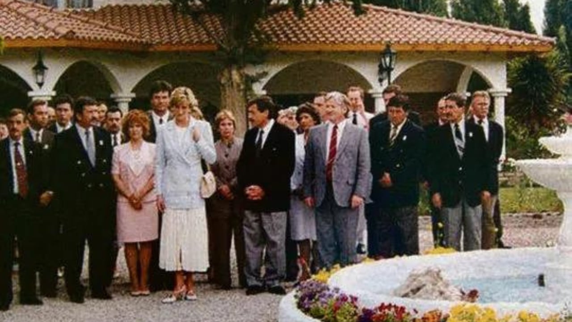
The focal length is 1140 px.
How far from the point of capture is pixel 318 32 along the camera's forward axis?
2769cm

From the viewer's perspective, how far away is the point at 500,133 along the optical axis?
12.4m

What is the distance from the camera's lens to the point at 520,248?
9.84 meters

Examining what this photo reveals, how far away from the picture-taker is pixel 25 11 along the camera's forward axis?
24922 mm

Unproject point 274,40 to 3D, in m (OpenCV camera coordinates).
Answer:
(-0.28, -2.86, 26.91)

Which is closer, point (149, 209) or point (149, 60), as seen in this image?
point (149, 209)

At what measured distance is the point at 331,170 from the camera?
10.8 meters

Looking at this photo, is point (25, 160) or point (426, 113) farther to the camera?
point (426, 113)

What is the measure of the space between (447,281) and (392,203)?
125 inches

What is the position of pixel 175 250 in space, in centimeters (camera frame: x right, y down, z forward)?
(-107, 86, 1096)

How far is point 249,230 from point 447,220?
1981 mm

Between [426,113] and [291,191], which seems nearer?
[291,191]

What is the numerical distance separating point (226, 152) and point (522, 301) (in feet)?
14.3

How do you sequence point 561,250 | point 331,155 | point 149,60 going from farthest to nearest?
point 149,60 > point 331,155 > point 561,250

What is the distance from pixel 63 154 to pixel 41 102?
3.03ft

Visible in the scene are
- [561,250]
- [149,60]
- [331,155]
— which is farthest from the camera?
[149,60]

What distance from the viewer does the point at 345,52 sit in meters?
28.4

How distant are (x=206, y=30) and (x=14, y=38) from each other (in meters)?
4.26

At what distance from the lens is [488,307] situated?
659 cm

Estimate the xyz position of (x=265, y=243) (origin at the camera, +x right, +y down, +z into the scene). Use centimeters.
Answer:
(-21, 83, 1151)

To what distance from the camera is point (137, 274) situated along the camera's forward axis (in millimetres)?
11523

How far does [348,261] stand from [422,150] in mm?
1418

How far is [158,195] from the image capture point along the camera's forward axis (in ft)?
36.2
